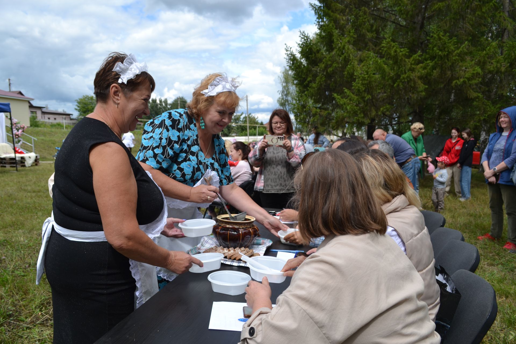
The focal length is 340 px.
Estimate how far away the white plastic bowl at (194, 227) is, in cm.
181.7
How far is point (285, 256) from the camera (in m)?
1.85
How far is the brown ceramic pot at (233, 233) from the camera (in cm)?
178.7
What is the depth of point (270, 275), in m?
1.49
